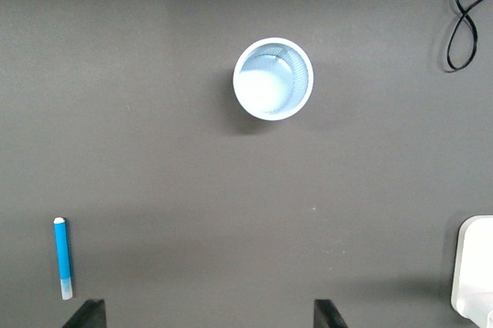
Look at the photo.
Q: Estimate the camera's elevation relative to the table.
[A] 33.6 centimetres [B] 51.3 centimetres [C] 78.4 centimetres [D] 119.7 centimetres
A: B
